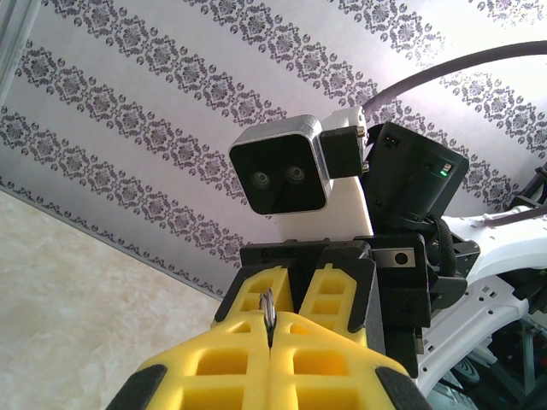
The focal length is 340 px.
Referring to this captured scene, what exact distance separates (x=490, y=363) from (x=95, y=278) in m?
1.426

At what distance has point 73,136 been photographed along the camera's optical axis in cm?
64.5

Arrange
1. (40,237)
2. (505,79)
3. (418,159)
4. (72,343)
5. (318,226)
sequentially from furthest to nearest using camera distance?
(505,79), (40,237), (72,343), (418,159), (318,226)

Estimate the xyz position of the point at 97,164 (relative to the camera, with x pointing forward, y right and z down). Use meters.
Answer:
(0.663, -0.337, -0.086)

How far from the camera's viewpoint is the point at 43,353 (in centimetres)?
37.5

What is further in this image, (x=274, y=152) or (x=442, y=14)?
(x=442, y=14)

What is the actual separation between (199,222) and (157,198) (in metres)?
0.098

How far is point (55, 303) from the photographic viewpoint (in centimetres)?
44.0

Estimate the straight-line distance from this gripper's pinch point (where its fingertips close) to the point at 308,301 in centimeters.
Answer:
4.3

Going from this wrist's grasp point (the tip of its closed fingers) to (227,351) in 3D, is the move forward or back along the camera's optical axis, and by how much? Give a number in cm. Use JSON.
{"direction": "back", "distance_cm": 2.2}

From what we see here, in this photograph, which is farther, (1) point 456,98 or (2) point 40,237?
(1) point 456,98

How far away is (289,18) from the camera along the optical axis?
23.47 inches

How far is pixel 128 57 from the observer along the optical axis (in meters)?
0.607

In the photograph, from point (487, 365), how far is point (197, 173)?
133.0 cm

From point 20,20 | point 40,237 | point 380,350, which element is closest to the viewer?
point 380,350

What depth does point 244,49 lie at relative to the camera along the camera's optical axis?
0.609 meters

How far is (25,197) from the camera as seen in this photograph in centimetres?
67.6

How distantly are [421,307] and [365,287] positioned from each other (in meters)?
0.049

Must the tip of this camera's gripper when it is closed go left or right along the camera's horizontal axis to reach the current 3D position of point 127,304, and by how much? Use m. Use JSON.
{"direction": "left", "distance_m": 0.216}

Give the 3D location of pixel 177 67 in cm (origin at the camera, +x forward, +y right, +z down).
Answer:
(61.5, -16.6, -25.7)

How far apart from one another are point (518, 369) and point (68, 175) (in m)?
3.892

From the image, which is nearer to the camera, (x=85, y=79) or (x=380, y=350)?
(x=380, y=350)

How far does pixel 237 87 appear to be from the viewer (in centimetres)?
62.9

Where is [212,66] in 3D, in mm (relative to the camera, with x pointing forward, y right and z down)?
(616, -102, -261)

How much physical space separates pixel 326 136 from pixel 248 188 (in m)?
0.048

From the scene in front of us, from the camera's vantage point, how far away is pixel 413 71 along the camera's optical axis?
2.071 ft

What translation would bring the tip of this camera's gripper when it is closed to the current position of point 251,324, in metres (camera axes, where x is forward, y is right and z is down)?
(-0.011, -0.005, -0.005)
